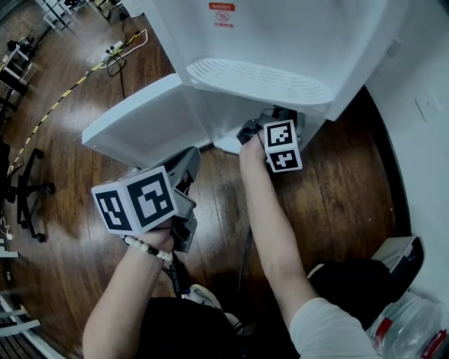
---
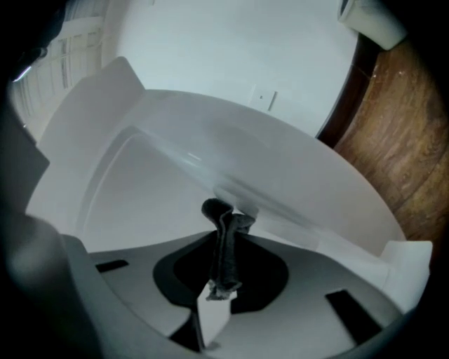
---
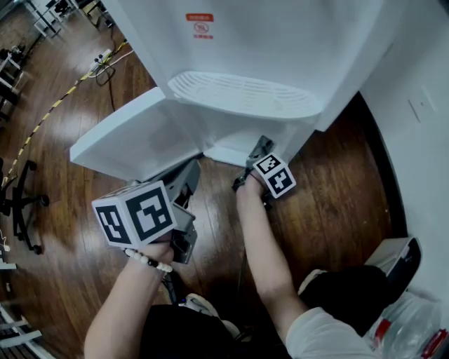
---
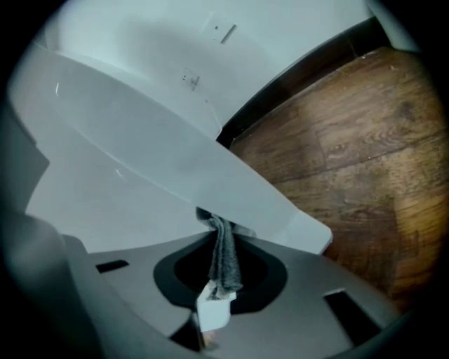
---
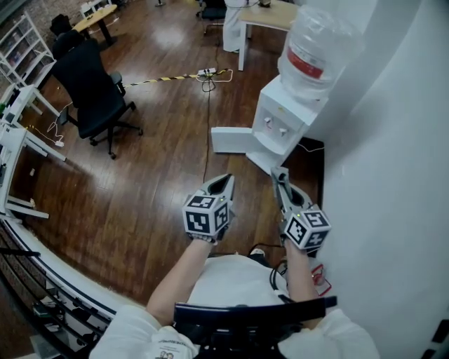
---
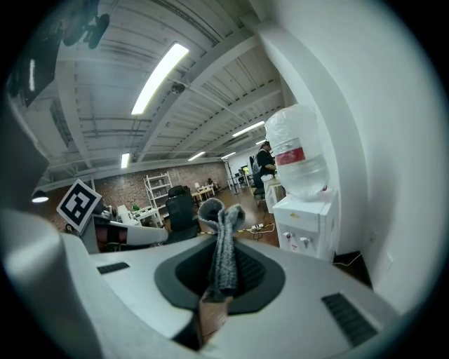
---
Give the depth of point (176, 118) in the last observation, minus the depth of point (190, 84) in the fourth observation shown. 213.3cm
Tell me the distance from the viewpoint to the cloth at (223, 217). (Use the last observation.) 11.2cm
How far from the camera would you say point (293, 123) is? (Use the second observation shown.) 39.0cm
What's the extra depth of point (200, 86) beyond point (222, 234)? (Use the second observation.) 32.7cm
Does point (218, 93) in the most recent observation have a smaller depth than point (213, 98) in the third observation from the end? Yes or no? no
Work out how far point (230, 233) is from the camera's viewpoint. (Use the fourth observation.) 9.7cm
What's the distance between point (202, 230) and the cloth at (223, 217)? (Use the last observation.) 247.5cm
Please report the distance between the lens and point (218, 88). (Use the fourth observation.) 38.5cm
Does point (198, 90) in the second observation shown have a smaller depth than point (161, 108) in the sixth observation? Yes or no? yes
